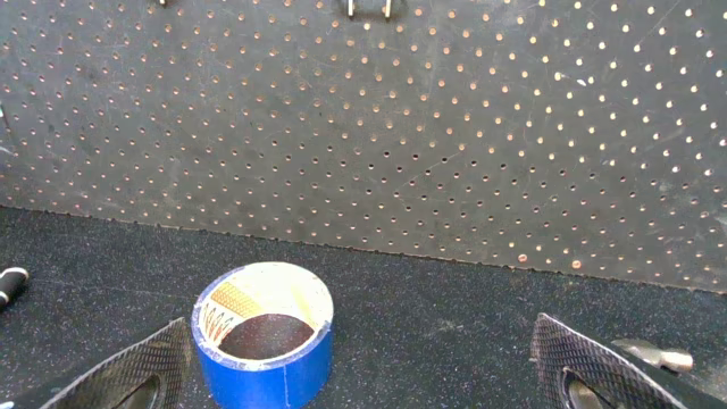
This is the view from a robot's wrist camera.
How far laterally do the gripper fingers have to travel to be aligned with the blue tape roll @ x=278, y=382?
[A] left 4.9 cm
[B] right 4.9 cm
A

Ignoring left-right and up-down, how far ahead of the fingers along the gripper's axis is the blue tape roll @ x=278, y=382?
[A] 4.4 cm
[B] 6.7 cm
B

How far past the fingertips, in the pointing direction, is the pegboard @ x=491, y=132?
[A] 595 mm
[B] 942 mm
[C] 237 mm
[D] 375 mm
C

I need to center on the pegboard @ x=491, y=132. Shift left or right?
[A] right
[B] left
A

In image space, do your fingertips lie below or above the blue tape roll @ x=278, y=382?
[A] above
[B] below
A

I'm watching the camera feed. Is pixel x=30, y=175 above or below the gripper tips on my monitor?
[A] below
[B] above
B

